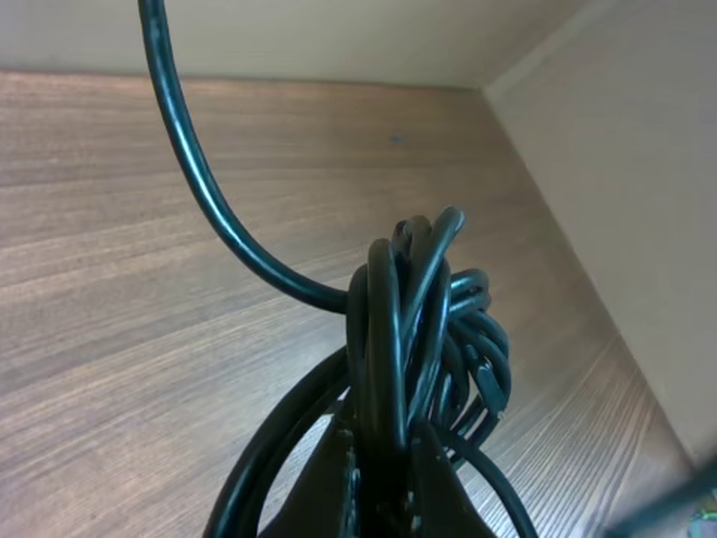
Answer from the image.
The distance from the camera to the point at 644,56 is 716 mm.
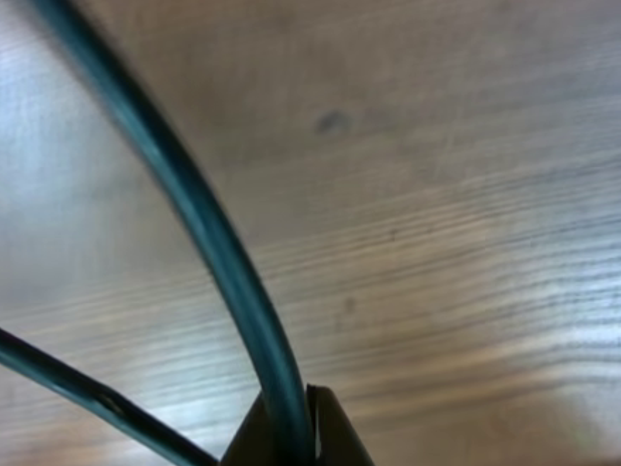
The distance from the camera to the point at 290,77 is 238 mm.
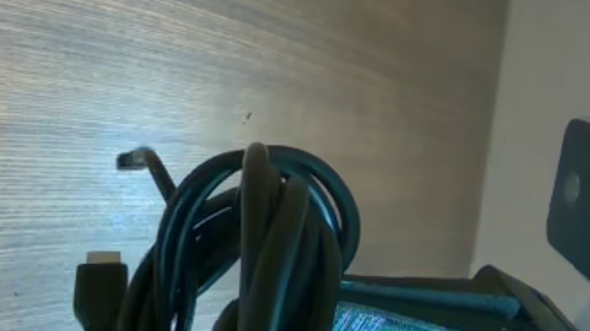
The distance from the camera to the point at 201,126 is 433 mm.
